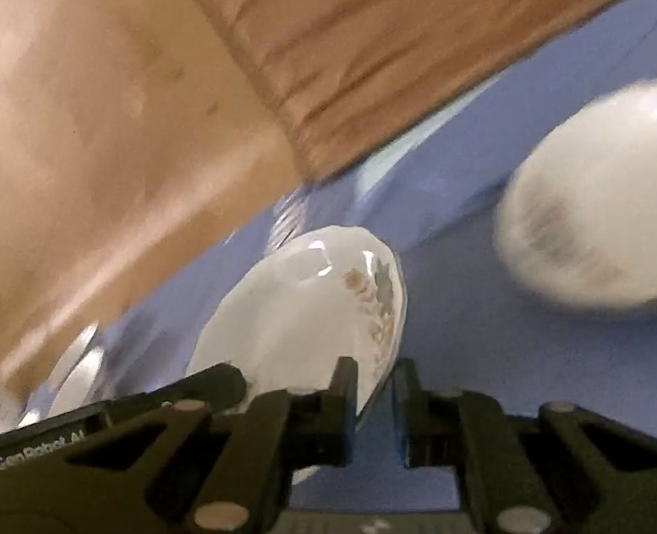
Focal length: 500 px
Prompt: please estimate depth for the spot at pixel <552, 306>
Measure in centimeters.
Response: 19.3 centimeters.

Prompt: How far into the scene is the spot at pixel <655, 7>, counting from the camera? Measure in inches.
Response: 10.8 inches.

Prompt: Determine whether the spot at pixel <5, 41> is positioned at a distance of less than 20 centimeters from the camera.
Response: No.

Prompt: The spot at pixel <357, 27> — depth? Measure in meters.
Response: 0.447 meters.

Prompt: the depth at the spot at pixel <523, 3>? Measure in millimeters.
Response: 409 millimeters.

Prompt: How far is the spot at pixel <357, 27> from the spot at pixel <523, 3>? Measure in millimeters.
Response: 162 millimeters.

